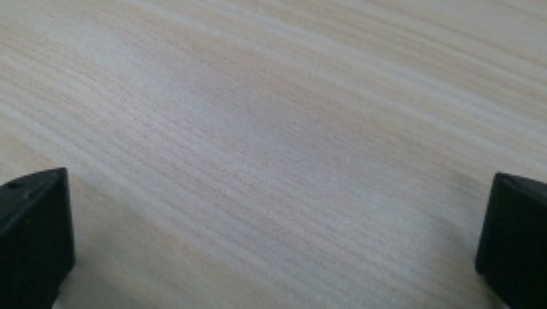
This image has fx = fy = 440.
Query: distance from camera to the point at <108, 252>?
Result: The depth is 99 millimetres.
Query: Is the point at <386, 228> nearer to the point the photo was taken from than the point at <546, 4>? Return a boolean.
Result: true
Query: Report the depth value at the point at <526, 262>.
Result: The point at <526, 262> sits about 78 millimetres away.
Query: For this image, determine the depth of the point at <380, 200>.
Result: About 111 millimetres from the camera.
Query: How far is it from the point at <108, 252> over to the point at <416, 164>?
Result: Approximately 80 millimetres.
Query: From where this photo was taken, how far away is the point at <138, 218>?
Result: Roughly 103 millimetres.
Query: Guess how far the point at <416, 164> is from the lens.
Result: Somewhere near 116 millimetres.
